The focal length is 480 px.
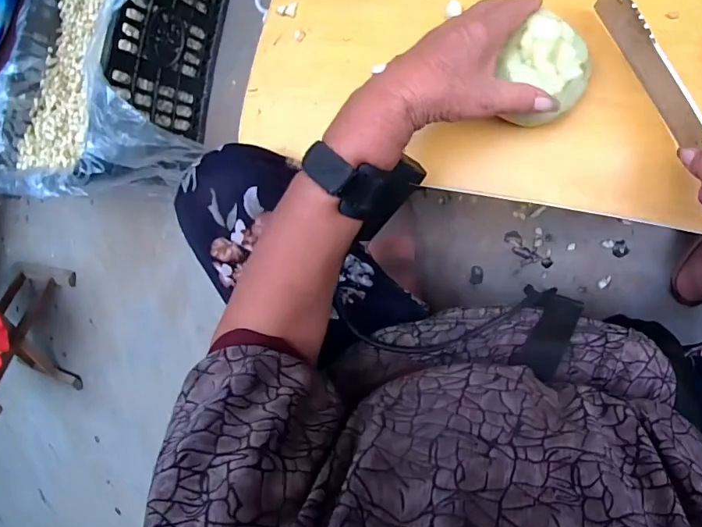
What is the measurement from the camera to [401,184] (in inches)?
13.79

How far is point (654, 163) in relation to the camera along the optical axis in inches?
14.07

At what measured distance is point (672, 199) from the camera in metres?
0.356

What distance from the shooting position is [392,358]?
37.6 cm

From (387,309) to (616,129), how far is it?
0.263 m

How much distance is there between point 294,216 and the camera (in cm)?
31.0

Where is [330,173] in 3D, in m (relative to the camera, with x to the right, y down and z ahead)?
(-0.015, -0.055, 0.298)

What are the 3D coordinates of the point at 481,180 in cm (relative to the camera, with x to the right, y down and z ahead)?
(11.5, -7.5, 41.5)

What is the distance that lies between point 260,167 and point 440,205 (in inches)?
15.26

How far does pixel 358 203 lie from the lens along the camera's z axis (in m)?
0.310

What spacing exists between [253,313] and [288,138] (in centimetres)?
21.8

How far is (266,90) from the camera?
0.472m

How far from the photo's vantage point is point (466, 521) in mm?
190

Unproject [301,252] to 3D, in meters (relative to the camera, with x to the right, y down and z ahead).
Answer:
(-0.032, -0.007, 0.302)

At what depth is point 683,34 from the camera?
33.1 cm

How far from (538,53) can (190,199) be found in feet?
0.990

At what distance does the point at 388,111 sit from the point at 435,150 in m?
0.146

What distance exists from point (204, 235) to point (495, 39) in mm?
273
